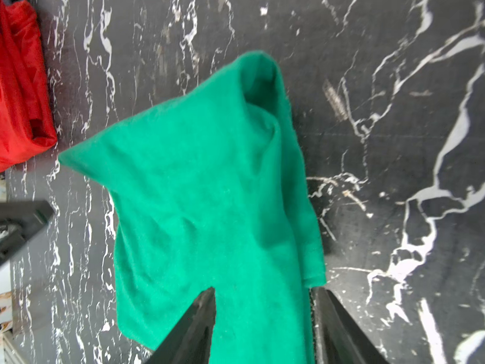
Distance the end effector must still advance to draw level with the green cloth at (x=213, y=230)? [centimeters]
Roughly 7.5 centimeters
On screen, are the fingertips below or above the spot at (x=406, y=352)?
Above
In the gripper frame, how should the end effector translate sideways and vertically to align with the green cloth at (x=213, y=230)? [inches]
1.8 inches to the left; 0.8 inches down
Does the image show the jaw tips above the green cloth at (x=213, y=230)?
No
